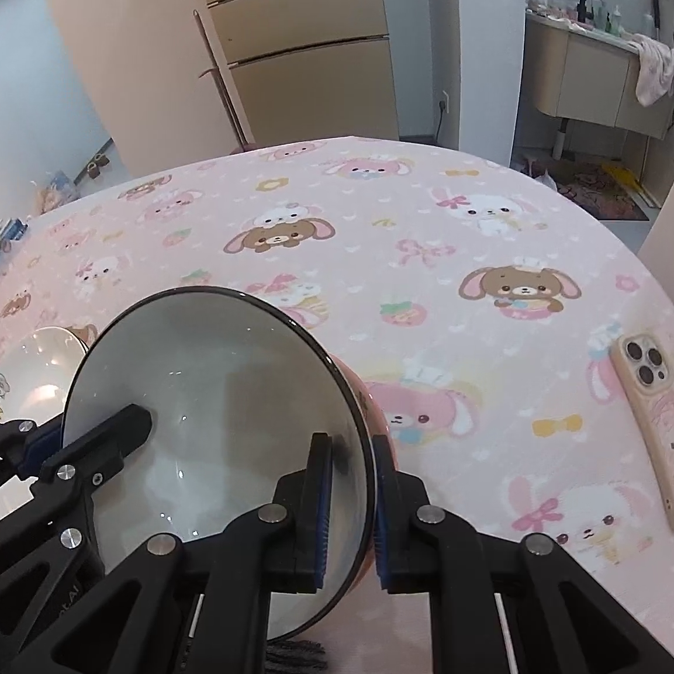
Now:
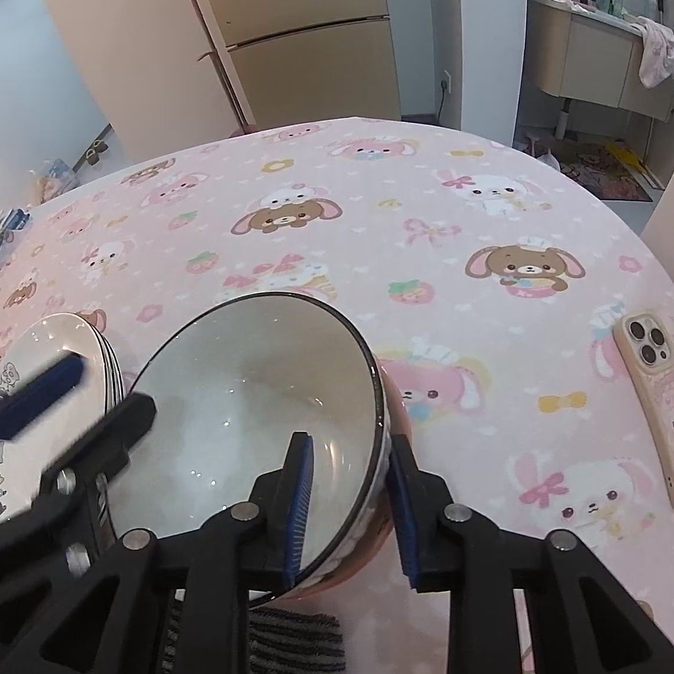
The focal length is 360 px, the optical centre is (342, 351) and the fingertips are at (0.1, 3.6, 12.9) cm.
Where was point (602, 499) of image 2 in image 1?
[598, 524]
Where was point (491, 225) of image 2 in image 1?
[486, 245]
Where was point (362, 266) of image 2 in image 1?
[354, 287]
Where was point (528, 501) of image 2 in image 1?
[521, 527]
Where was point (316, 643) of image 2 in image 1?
[300, 670]
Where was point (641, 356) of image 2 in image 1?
[638, 377]
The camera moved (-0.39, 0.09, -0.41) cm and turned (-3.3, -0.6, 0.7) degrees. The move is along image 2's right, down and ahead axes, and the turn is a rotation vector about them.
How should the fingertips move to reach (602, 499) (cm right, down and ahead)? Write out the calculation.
Same point in image 1: (598, 524)
Lens distortion: too large to triangulate
Estimated depth ≈ 15.8 cm
Right of the camera ≈ 15.4 cm
Down from the camera ≈ 8.7 cm
From the fingertips = (right, down, depth) - fingertips = (15.4, 8.7, 15.8) - (0.1, 3.6, 12.9) = (15.3, 5.1, 2.9) cm
Between the fingers? no
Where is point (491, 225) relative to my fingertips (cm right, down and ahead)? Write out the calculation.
Same point in image 1: (486, 245)
Lens distortion: too large to triangulate
Estimated depth ≈ 26.2 cm
Right of the camera ≈ 12.2 cm
Down from the camera ≈ -10.3 cm
From the fingertips = (right, down, depth) - fingertips = (12.2, -10.3, 26.2) - (0.1, 3.6, 12.9) = (12.1, -13.9, 13.3) cm
Between the fingers? no
